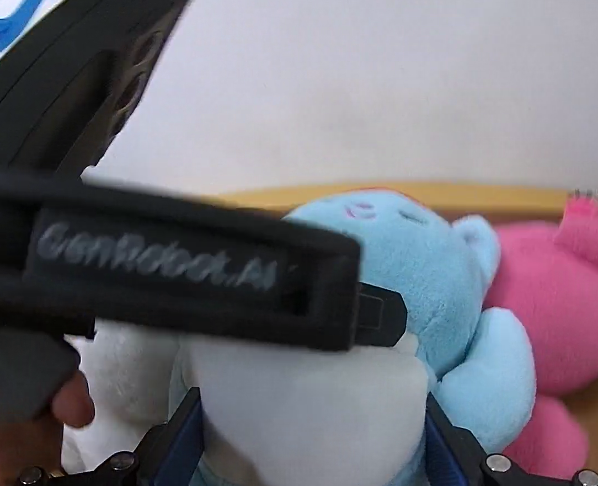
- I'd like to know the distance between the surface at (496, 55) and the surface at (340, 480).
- Just about 30.1 inches.
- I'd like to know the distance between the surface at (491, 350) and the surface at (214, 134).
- Just about 32.2 inches.
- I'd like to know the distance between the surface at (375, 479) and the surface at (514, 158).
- Just about 29.4 inches.
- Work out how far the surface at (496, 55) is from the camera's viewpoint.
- Maybe 21.4 inches.
